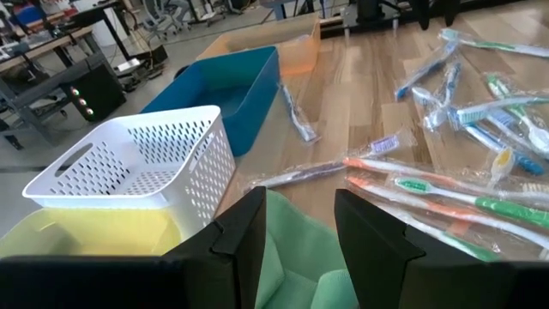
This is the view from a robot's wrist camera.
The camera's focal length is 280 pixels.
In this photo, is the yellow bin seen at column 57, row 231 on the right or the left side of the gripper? left
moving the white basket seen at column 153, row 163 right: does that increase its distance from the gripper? no
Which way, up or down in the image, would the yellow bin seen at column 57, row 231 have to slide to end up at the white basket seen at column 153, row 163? up
